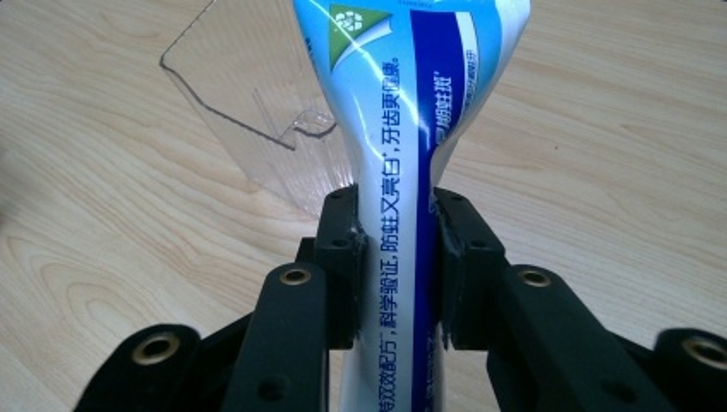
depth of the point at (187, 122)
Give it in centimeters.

31.2

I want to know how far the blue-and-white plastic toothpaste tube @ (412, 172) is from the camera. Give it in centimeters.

8.4

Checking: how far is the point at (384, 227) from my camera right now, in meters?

0.084

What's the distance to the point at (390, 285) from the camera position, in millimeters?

84

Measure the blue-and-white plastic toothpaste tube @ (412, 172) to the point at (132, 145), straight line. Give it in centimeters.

30.3

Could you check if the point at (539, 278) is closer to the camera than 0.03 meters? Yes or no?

No.

